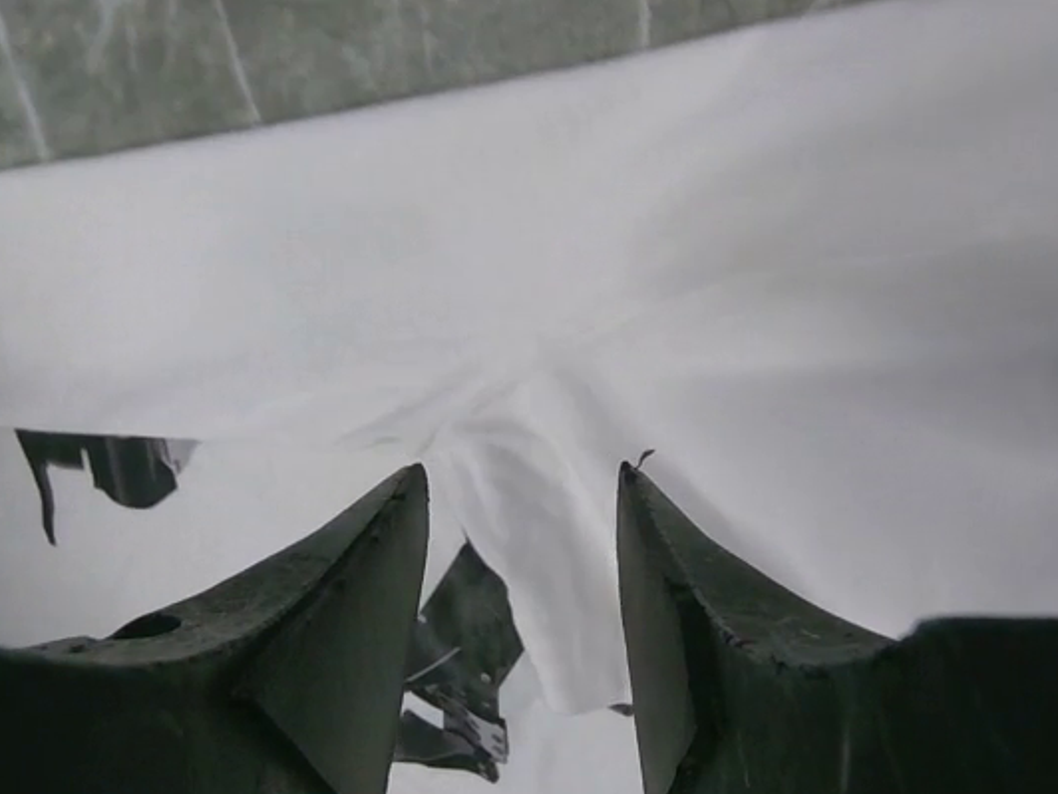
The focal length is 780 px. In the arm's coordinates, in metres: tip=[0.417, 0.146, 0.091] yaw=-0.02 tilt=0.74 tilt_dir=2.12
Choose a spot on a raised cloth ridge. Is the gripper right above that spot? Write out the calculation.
Raised cloth ridge: at (543, 514)
Spot straight below the gripper: (654, 391)
Gap right in the picture ≈ -0.034 m
Gap up in the picture ≈ -0.044 m
Picture right, in the arm's axes = (cos(yaw), sin(yaw)) = (cos(-0.02), sin(-0.02)) = (1.000, -0.020)
Picture up, in the arm's axes = (-sin(yaw), cos(yaw)) = (0.020, 1.000)
Move = gap right * picture right + gap up * picture up = -0.034 * (1.000, -0.020) + (-0.044) * (0.020, 1.000) = (-0.035, -0.043) m
Goal = tip + move = (0.417, 0.146) + (-0.035, -0.043) = (0.382, 0.103) m
Distance to move = sqrt((-0.035)^2 + (-0.043)^2) = 0.055 m
Lined up (within 0.02 m)? 0.055 >= 0.02, so no
